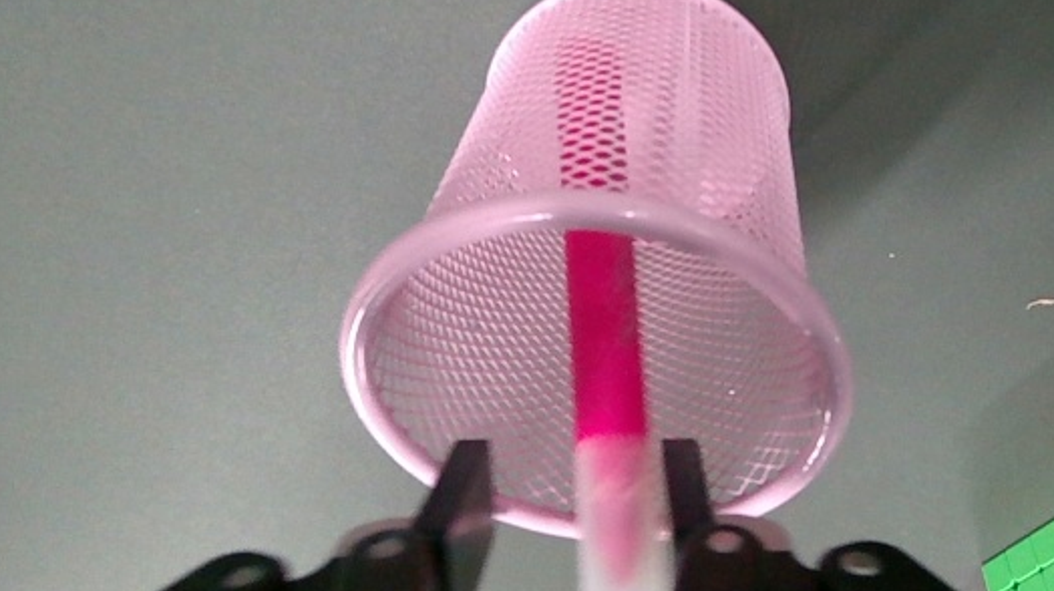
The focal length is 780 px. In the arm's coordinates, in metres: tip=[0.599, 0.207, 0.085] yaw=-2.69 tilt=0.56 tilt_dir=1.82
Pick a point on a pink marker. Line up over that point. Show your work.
Pink marker: at (606, 334)
Where the gripper would land: (577, 516)
Error right in the picture ≈ 0.006 m
Error up in the picture ≈ 0.042 m
Picture right, in the arm's axes = (cos(yaw), sin(yaw)) = (cos(-2.69), sin(-2.69)) = (-0.900, -0.436)
Picture up, in the arm's axes = (-sin(yaw), cos(yaw)) = (0.436, -0.900)
Move = error right * picture right + error up * picture up = 0.006 * (-0.900, -0.436) + 0.042 * (0.436, -0.900) = (0.013, -0.040) m
Goal = tip + move = (0.599, 0.207) + (0.013, -0.040) = (0.612, 0.167) m
Length of the move = sqrt(0.013^2 + (-0.040)^2) = 0.042 m
Lined up before moving (within 0.02 m)? 0.042 >= 0.02, so no
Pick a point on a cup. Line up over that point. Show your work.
Cup: at (640, 137)
Where the gripper would land: (577, 516)
Error right in the picture ≈ 0.012 m
Error up in the picture ≈ 0.080 m
Picture right, in the arm's axes = (cos(yaw), sin(yaw)) = (cos(-2.69), sin(-2.69)) = (-0.900, -0.436)
Picture up, in the arm's axes = (-sin(yaw), cos(yaw)) = (0.436, -0.900)
Move = error right * picture right + error up * picture up = 0.012 * (-0.900, -0.436) + 0.080 * (0.436, -0.900) = (0.024, -0.077) m
Goal = tip + move = (0.599, 0.207) + (0.024, -0.077) = (0.623, 0.130) m
Length of the move = sqrt(0.024^2 + (-0.077)^2) = 0.081 m
Lined up before moving (within 0.02 m)? 0.081 >= 0.02, so no
